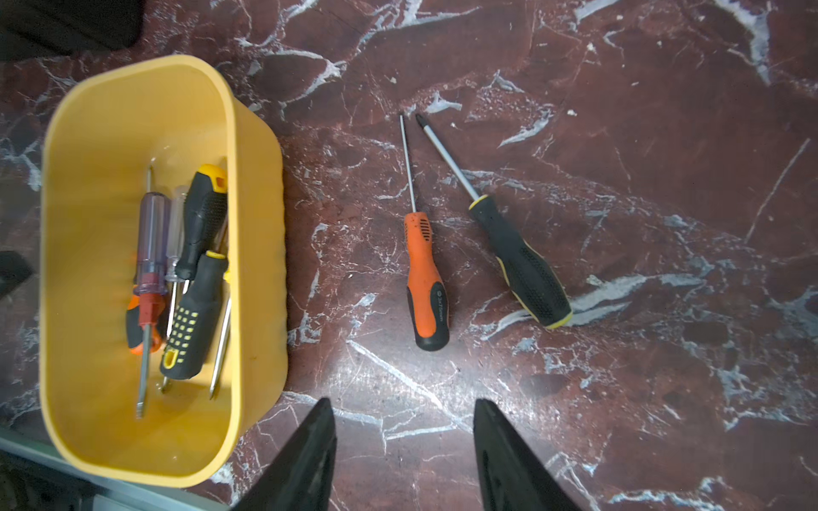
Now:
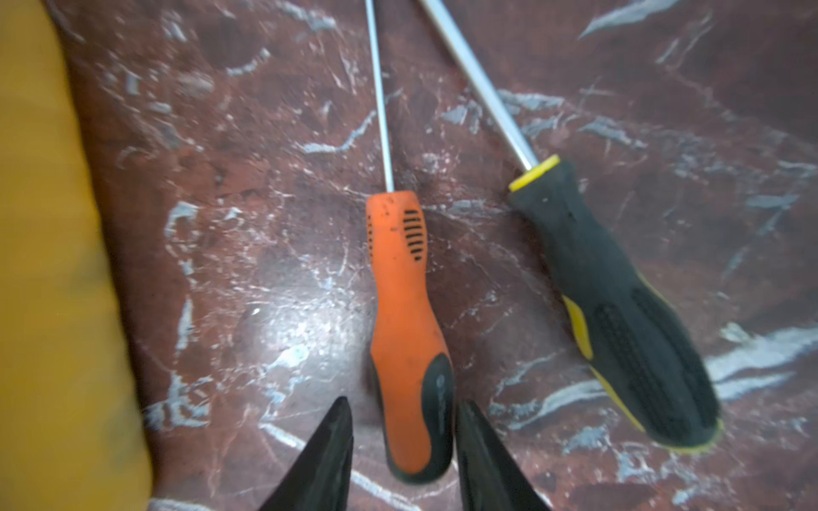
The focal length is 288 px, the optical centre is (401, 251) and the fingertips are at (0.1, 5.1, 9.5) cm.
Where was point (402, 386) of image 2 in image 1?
[421, 292]
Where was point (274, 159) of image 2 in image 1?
[365, 202]
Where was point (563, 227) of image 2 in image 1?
[489, 223]
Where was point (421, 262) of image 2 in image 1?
[428, 241]
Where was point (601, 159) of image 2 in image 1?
[513, 197]
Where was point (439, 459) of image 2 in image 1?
[441, 334]
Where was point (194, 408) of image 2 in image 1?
[313, 331]
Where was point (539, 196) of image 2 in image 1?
[478, 211]
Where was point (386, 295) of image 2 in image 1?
[413, 255]
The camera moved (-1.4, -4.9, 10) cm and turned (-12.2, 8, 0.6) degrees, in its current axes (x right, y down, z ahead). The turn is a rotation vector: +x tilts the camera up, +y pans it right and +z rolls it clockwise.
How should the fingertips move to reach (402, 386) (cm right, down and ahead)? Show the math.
Match in image 1: (421, 292)
Lens distortion: small
Corrected for the turn = (421, 292) rotated by (12.2, -8, -0.6) degrees = (381, 230)
Shift in y = 230 - 386 = -156 px
Pixels from centre = 230 - 251 = -21 px
Depth = (focal length * move down - pixels from centre * move ahead) / shift = (288 * (-4.9) - (-21) * 10) / (-156) = (-1411.2 - (-210)) / (-156) = -1201.2 / (-156) = 7.7 cm
Right of the camera: about 0.0 cm
Down from the camera: about 3.4 cm
Offset = (right, down, depth) - fingertips = (0.0, 3.4, 7.7) - (0.1, 5.1, 9.5) = (-0.1, -1.7, -1.8) cm
Between the fingers? no
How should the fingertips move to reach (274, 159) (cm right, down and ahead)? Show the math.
Match in image 1: (365, 202)
Lens distortion: small
Corrected for the turn = (365, 202) rotated by (12.2, -8, -0.6) degrees = (318, 134)
Shift in x = 318 - 274 = 44 px
Pixels from centre = 318 - 401 = -83 px
Depth = (focal length * move right - pixels from centre * move ahead) / shift = (288 * (-1.4) - (-83) * 10) / 44 = (-403.2 - (-830)) / 44 = 426.8 / 44 = 9.7 cm
Right of the camera: about -4.3 cm
Down from the camera: about -2.9 cm
Offset = (right, down, depth) - fingertips = (-4.3, -2.9, 9.7) - (0.1, 5.1, 9.5) = (-4.4, -8.0, 0.2) cm
Between the fingers? no
